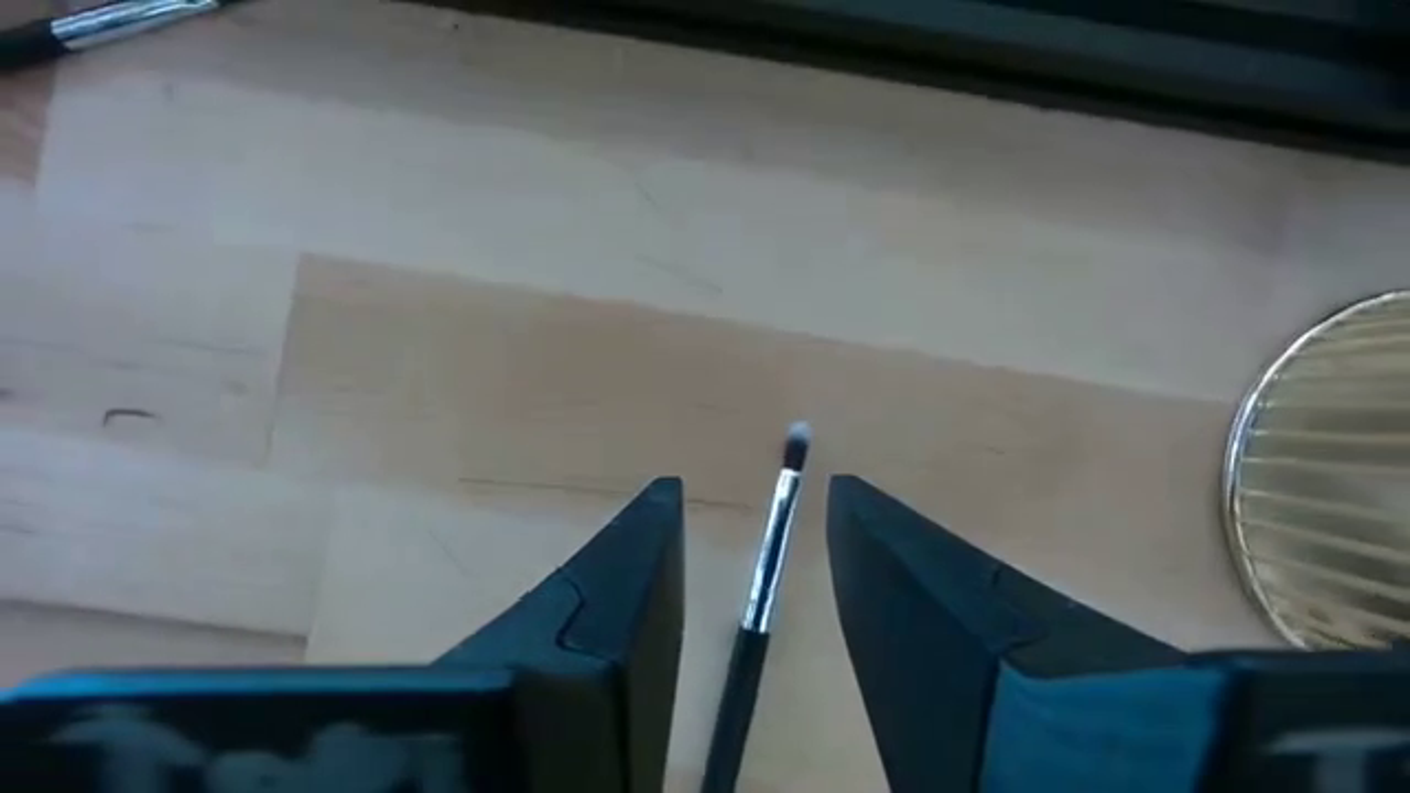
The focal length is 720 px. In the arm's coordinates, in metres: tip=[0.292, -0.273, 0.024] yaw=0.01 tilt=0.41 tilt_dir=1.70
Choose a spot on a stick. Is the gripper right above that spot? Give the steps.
Stick: pixel (774, 540)
Where the gripper would land: (766, 496)
Error right in the image ≈ 0.002 m
Error up in the image ≈ -0.008 m
Image right, in the arm's axes = (cos(yaw), sin(yaw)) = (cos(0.01), sin(0.01)) = (1.000, 0.010)
Image up, in the arm's axes = (-sin(yaw), cos(yaw)) = (-0.010, 1.000)
Move = error right × image right + error up × image up = 0.002 × (1.000, 0.010) + (-0.008) × (-0.010, 1.000) = (0.002, -0.008) m
Goal = tip + move = (0.292, -0.273) + (0.002, -0.008) = (0.294, -0.281) m
Distance to move = √(0.002² + (-0.008)²) = 0.008 m
Lined up (within 0.02 m)? 0.008 < 0.02, so yes
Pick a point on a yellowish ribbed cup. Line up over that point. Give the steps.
Yellowish ribbed cup: pixel (1320, 474)
Where the gripper would land: (766, 496)
Error right in the image ≈ 0.096 m
Error up in the image ≈ 0.004 m
Image right, in the arm's axes = (cos(yaw), sin(yaw)) = (cos(0.01), sin(0.01)) = (1.000, 0.010)
Image up, in the arm's axes = (-sin(yaw), cos(yaw)) = (-0.010, 1.000)
Move = error right × image right + error up × image up = 0.096 × (1.000, 0.010) + 0.004 × (-0.010, 1.000) = (0.096, 0.005) m
Goal = tip + move = (0.292, -0.273) + (0.096, 0.005) = (0.388, -0.268) m
Distance to move = √(0.096² + 0.005²) = 0.096 m
Lined up before moving (within 0.02 m)? 0.096 ≥ 0.02, so no
